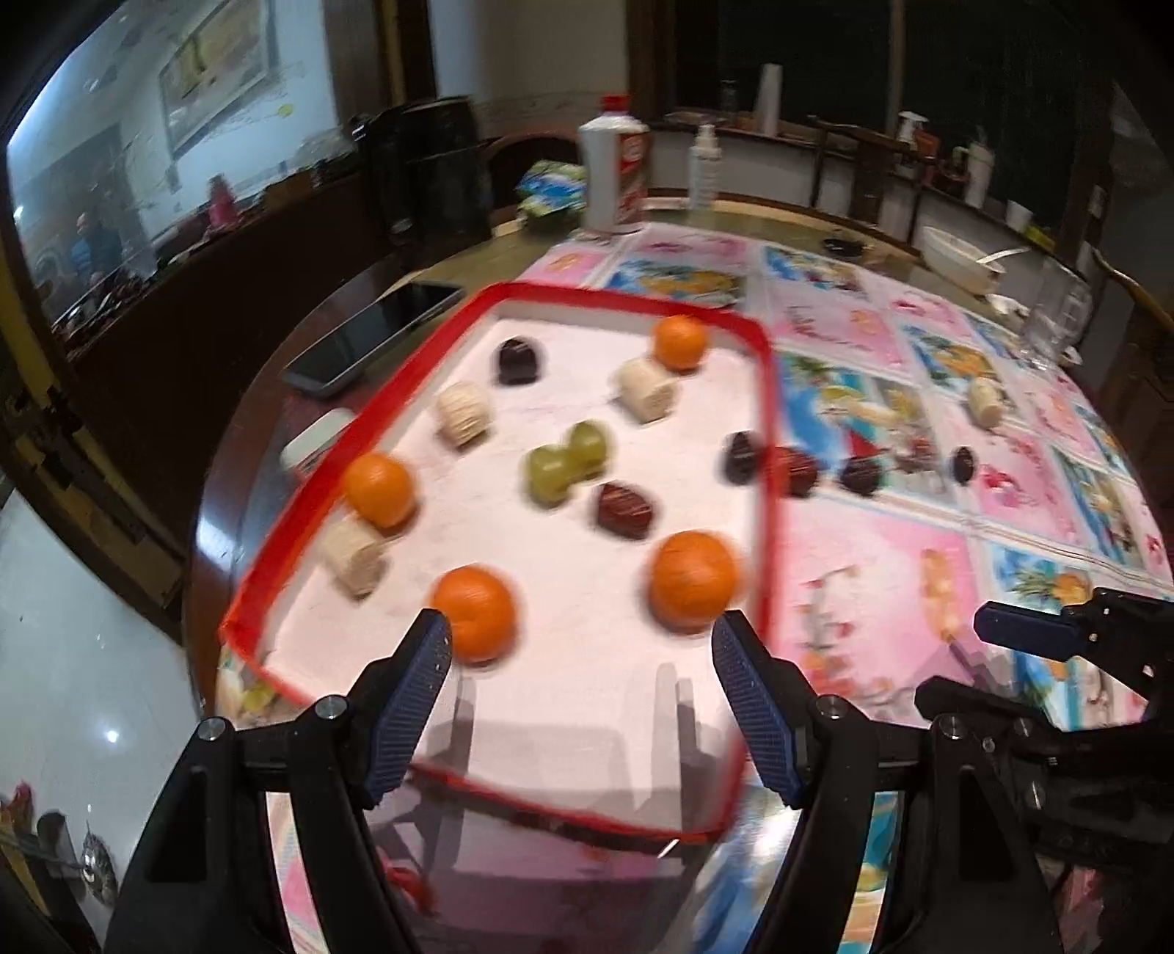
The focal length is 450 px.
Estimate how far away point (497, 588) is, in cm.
15.1
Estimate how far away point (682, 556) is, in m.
0.157
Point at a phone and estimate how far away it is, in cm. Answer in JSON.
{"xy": [336, 359], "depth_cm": 30.1}
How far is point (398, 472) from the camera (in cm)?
18.7
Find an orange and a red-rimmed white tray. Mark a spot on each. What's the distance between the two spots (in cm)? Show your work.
Orange: pixel (475, 601), depth ≈ 14.7 cm
Red-rimmed white tray: pixel (605, 723), depth ≈ 14.6 cm
Gap across the image ≈ 6.4 cm
Depth gap = 14.7 - 14.6 = 0.1 cm
Distance = √(gap across the image² + depth gap²) = √(6.4² + 0.1²) = 6.4 cm
